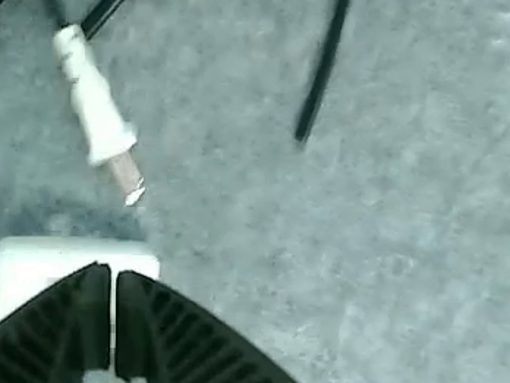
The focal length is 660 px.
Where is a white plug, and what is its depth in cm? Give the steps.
Position in the image: (112, 137)
Edge pixels: (75, 25), (129, 204)
Size in pixels = sqrt((129 - 75)^2 + (204 - 25)^2) = 187 px
Physical size: about 5.9 cm
Depth = focal length * physical size / size in pixels = 660 * 5.9 / 187 = 20.8 cm
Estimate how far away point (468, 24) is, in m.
0.20
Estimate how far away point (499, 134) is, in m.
0.21
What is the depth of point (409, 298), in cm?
21.5
